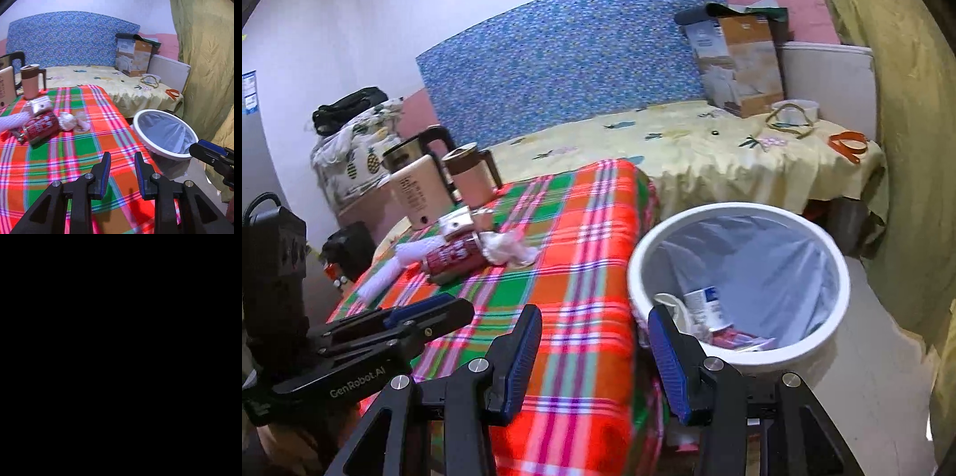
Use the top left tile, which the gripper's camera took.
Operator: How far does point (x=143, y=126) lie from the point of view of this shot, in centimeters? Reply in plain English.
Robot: The camera sees point (x=143, y=126) at a depth of 42.7 cm.
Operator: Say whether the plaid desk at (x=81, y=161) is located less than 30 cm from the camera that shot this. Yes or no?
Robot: yes
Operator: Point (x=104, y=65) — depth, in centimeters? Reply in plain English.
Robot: From the lens, point (x=104, y=65) is about 150.3 cm away.
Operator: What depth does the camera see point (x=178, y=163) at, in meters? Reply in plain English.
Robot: The distance between the lens and point (x=178, y=163) is 0.255 m.
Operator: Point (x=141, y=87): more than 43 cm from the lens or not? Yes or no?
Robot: yes
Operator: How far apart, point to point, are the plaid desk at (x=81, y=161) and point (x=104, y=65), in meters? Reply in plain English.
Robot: As the crow flies, the plaid desk at (x=81, y=161) to point (x=104, y=65) is 1.566 m.
